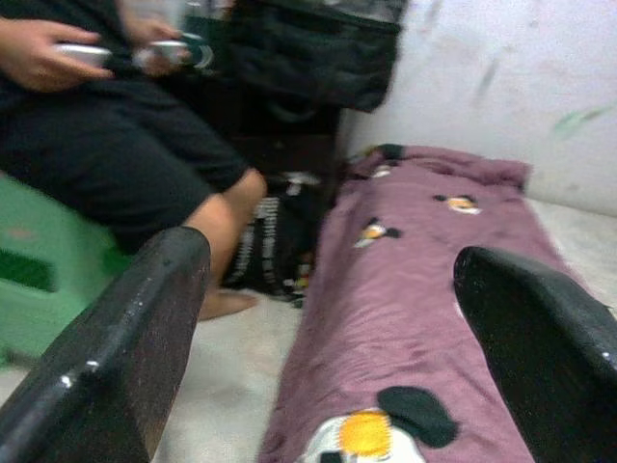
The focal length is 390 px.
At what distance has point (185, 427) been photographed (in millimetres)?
875

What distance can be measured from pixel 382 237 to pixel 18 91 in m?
0.695

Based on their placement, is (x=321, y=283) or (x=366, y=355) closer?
(x=366, y=355)

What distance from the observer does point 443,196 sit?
1.097 meters

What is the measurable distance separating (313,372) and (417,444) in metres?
0.209

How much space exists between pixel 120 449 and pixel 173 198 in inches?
25.07

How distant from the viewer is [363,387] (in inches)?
20.30

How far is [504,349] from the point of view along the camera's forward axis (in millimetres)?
81

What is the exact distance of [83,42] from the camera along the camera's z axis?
606 mm

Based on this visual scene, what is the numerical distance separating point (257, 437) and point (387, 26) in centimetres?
100.3

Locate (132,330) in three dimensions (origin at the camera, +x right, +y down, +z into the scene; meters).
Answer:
(-0.027, 0.015, 0.060)

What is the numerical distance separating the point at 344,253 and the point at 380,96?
42.2cm

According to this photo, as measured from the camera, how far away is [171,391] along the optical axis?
0.080m

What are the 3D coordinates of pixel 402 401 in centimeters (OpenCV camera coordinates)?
(11.6, 21.4, 48.8)

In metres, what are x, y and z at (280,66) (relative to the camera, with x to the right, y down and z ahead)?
(-0.075, -0.414, 0.981)

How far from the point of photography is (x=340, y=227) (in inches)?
46.39

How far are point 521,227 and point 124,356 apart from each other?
1115 millimetres

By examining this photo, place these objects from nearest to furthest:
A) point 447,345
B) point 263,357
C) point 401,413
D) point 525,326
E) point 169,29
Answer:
point 525,326, point 401,413, point 447,345, point 169,29, point 263,357

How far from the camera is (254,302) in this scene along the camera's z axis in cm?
118.9

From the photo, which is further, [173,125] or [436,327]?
[173,125]

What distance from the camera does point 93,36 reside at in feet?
2.024

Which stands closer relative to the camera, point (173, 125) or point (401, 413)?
point (401, 413)

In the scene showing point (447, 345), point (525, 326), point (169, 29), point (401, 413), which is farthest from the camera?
point (169, 29)
